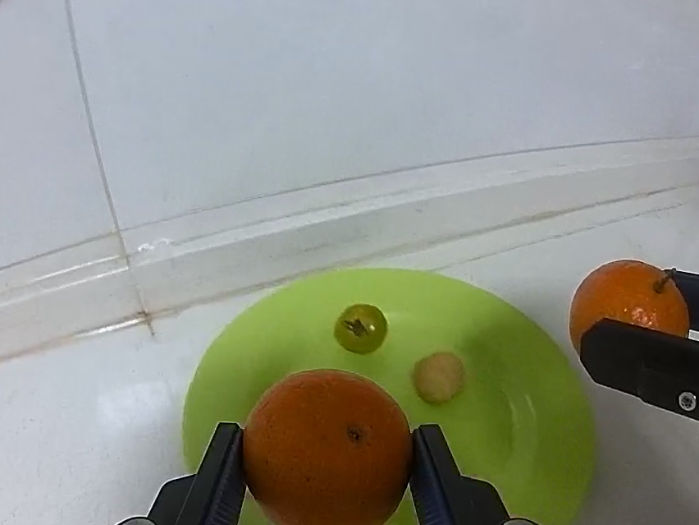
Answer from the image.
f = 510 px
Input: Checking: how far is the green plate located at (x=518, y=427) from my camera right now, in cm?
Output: The green plate located at (x=518, y=427) sits about 25.5 cm away.
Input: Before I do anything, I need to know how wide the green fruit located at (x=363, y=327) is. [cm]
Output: It's about 2.9 cm across.
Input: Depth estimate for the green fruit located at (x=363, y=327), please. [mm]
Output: The camera is 287 mm from the green fruit located at (x=363, y=327).
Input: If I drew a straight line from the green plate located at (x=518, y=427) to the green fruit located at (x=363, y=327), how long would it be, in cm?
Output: I'd say 10.4 cm.
